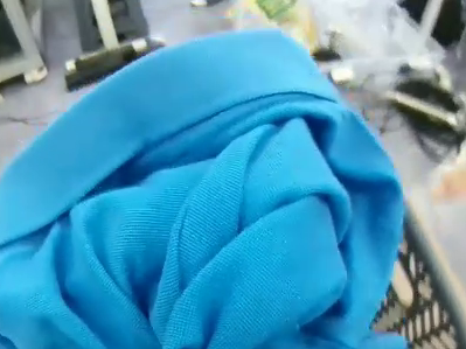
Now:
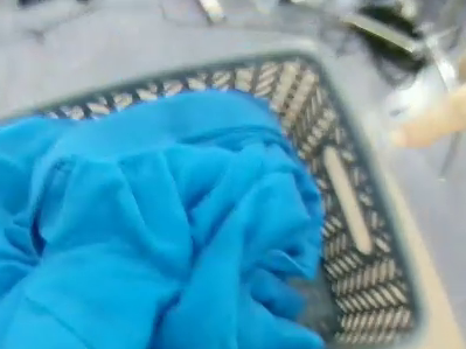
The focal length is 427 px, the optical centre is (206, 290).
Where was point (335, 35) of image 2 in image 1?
[377, 113]
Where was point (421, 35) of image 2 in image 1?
[459, 106]
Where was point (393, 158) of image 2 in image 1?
[441, 234]
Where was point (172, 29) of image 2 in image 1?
hidden
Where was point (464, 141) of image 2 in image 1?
out of view
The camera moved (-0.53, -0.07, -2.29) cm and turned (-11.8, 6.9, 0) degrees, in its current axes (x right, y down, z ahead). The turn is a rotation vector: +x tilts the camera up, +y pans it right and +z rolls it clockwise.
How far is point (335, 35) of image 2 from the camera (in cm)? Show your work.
Match in image 1: (377, 113)
Lens distortion: too large to triangulate
Depth by eye ≈ 143.0 cm
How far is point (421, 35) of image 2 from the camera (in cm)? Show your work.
Match in image 1: (459, 106)
Lens distortion: too large to triangulate
Depth by eye ≈ 123.8 cm
